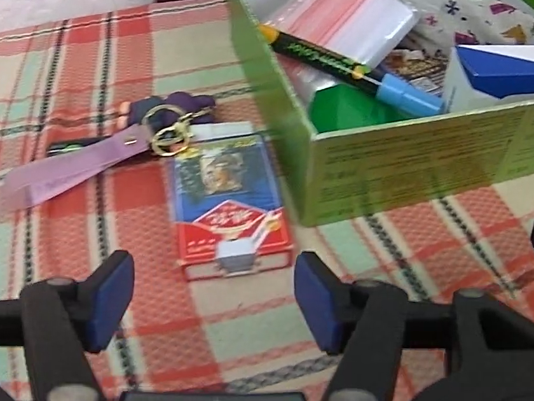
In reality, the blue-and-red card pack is 5.8 cm wide.
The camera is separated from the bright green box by 23.1 cm.
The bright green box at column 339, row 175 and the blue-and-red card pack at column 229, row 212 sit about 6.1 cm from each other.
